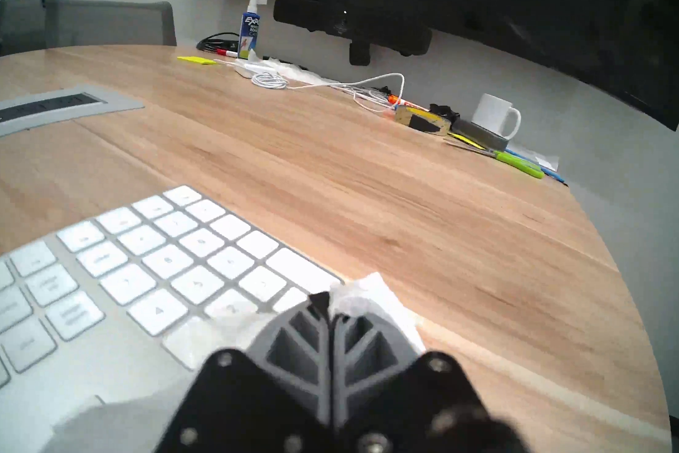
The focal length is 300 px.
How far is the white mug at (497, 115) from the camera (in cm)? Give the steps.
Actual size ≈ 11.5 cm
Opposite edges: (477, 106), (519, 126)
Size in pixels = sqrt((519 - 477)^2 + (126 - 106)^2) = 47 px
Depth = focal length * actual size / size in pixels = 300 * 11.5 / 47 = 73.4 cm
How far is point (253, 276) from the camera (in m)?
0.13
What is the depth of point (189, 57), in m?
0.69
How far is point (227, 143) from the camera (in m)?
0.27
